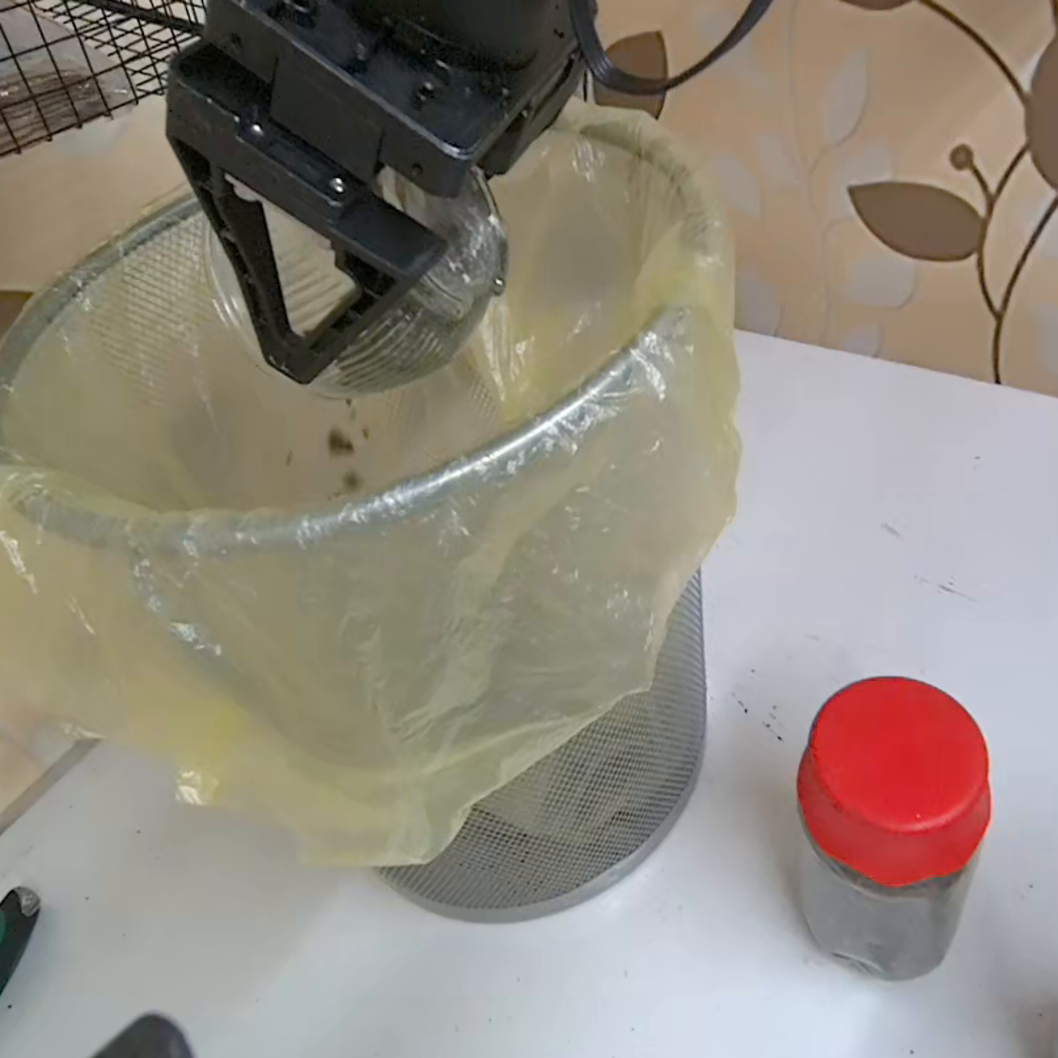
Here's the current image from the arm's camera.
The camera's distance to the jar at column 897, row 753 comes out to 32.2 cm.
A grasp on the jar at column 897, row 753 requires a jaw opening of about 6.3 cm.
